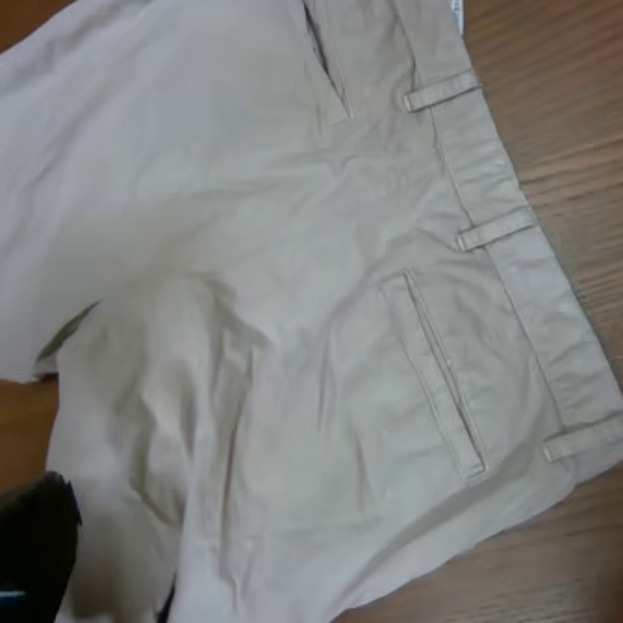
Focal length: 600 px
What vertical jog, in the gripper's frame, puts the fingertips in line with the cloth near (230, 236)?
Move 8.8 centimeters down.

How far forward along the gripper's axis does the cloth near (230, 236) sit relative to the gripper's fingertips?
Looks like 37.0 centimeters.

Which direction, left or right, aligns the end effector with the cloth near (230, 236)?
left

